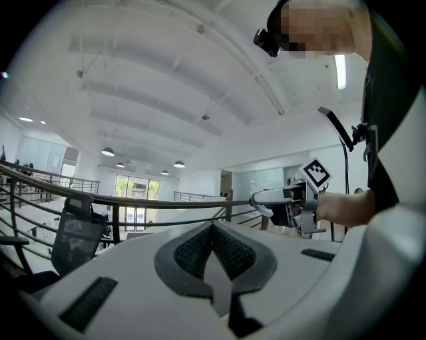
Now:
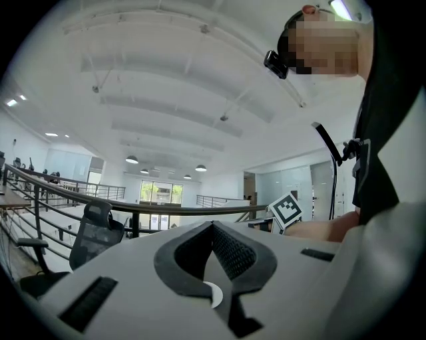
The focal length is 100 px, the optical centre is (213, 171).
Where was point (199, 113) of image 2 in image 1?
[182, 109]
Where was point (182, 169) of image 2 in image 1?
[159, 164]
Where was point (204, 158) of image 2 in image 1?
[182, 154]
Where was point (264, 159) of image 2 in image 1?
[241, 159]
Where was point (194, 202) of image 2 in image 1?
[171, 199]
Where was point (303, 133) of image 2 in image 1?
[278, 138]
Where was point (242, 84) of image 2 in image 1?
[227, 86]
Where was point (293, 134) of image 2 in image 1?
[269, 138]
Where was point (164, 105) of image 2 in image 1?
[147, 97]
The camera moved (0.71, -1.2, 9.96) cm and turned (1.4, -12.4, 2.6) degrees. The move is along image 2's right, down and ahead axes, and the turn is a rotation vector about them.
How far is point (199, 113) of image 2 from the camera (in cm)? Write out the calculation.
Match in image 1: (182, 109)
Lens distortion: too large to triangulate
Depth ~ 329.1 cm
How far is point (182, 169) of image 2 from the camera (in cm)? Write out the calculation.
Match in image 1: (159, 164)
Lens distortion: small
Corrected for the turn = (159, 164) rotated by (-1.4, 12.4, -2.6) degrees = (184, 169)
Parallax in x = 184 - 182 = 2 px, too small to triangulate
Depth ~ 768.3 cm
